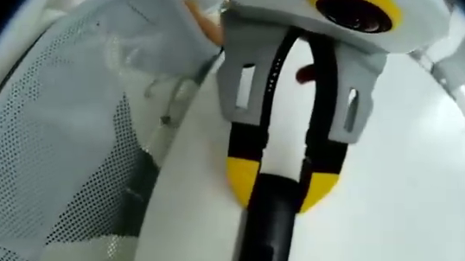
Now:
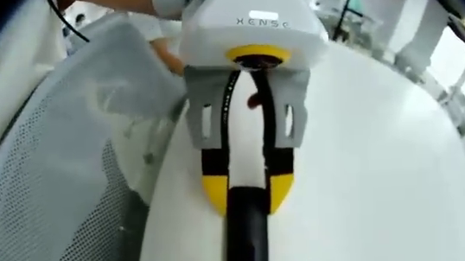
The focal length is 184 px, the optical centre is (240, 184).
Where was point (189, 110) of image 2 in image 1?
[227, 66]
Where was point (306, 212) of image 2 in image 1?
[337, 219]
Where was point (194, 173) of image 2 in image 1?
[217, 149]
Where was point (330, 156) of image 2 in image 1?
[372, 160]
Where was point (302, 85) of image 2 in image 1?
[375, 69]
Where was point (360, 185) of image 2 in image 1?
[395, 199]
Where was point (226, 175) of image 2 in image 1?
[258, 161]
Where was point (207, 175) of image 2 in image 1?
[234, 157]
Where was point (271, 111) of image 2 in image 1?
[331, 93]
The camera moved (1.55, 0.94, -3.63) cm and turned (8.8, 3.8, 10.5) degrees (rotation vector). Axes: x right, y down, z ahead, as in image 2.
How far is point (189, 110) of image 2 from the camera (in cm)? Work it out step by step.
Same point in image 1: (227, 66)
Lens distortion: too large to triangulate
Depth by eye ~ 12.9 cm
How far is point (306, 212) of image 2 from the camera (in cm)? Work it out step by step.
Same point in image 1: (337, 219)
Lens distortion: too large to triangulate
Depth by eye ~ 18.8 cm
